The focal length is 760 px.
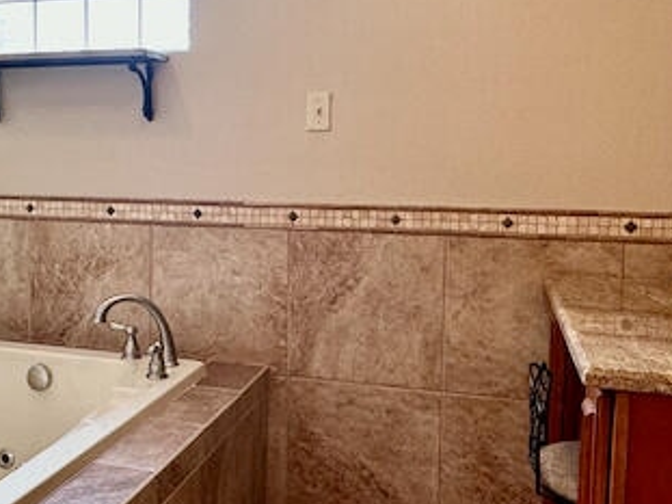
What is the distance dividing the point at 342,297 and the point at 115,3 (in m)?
1.23

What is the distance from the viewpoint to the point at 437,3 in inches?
87.2

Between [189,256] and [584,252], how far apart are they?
45.2 inches

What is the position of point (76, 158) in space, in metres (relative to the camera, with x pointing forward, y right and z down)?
(2.44, -0.87, -0.31)

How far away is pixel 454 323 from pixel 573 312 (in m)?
0.61

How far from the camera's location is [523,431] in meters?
2.34

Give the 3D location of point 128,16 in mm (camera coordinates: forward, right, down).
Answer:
(2425, -693, -791)

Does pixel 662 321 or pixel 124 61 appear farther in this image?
pixel 124 61

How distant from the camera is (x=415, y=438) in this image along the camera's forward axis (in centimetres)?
238

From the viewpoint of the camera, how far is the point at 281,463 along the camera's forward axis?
8.02 feet

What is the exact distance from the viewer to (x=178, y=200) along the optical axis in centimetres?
240

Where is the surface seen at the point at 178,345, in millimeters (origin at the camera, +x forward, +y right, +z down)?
(2449, -517, 301)

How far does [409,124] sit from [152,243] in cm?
89

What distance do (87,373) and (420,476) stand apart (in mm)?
1038

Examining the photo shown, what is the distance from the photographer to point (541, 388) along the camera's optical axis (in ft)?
6.94

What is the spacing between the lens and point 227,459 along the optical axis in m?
2.04

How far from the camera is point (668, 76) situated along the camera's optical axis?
2164mm

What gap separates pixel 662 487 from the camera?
130 centimetres

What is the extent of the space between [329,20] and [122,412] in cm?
127

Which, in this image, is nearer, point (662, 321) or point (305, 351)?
point (662, 321)

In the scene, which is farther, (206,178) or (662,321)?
(206,178)
